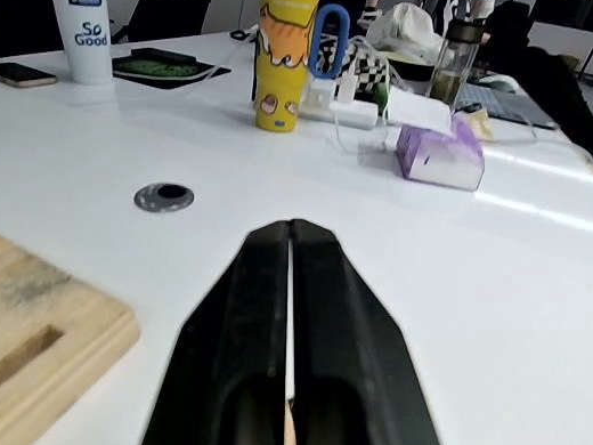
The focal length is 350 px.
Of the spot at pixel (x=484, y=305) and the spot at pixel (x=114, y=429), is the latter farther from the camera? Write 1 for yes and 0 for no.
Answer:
0
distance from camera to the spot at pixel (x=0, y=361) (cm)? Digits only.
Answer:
16.7
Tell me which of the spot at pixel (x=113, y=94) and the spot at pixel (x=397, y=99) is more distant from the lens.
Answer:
spot at pixel (x=113, y=94)
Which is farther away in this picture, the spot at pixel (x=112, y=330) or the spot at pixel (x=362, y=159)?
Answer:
spot at pixel (x=362, y=159)
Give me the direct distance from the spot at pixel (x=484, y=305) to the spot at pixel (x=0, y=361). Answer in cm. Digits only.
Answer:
32.3
